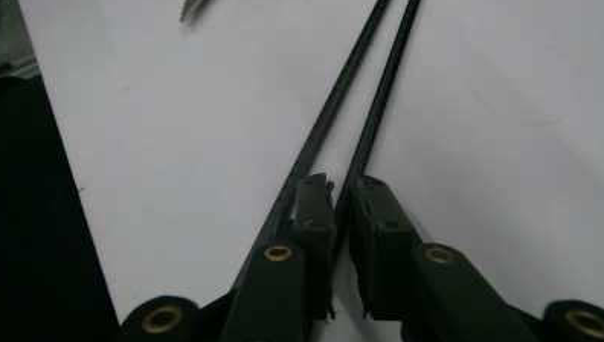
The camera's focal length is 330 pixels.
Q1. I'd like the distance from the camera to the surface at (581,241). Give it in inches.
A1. Estimated at 3.9 inches.

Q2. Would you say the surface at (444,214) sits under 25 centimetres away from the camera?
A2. yep

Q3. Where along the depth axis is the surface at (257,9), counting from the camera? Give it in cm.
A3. About 15.4 centimetres.

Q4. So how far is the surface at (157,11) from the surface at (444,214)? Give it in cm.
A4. 15.8 centimetres or so.

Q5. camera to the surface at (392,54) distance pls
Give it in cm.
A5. That's 13.4 centimetres.

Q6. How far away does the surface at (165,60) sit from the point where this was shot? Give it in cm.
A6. It's roughly 14.9 centimetres from the lens.

